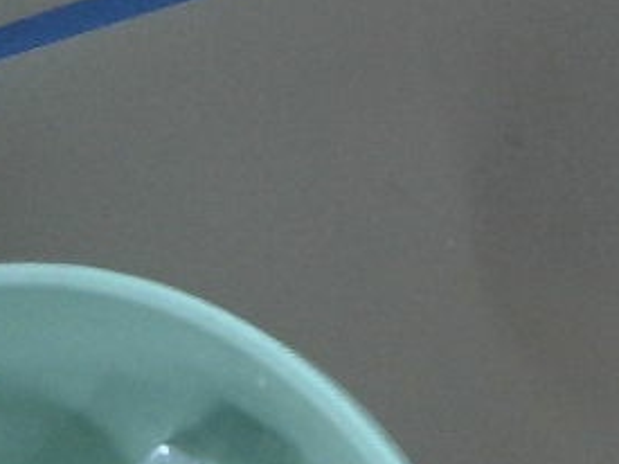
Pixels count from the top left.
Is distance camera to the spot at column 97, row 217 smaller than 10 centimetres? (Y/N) N
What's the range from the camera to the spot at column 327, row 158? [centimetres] 28.5 centimetres
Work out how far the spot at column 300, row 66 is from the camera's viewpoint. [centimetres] 28.7 centimetres
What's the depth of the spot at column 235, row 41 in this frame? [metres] 0.294 metres
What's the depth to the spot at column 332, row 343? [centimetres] 28.6 centimetres
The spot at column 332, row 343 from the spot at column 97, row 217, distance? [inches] 3.1 inches
